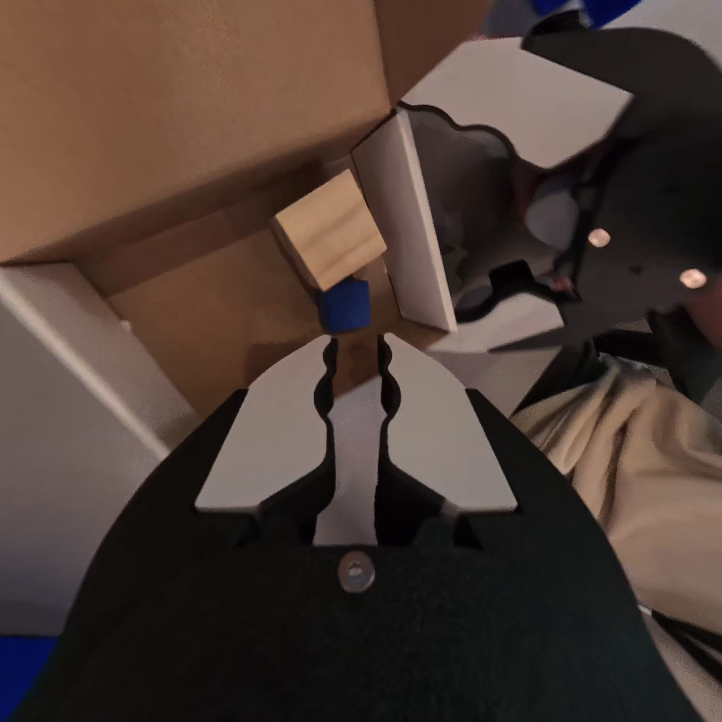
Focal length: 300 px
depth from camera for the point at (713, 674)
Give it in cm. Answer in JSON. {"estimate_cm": 27.7}
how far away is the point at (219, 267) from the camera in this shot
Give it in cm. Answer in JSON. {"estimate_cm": 16.1}
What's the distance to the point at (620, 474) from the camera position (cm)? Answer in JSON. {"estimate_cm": 35.1}
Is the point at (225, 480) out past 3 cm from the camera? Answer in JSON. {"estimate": true}
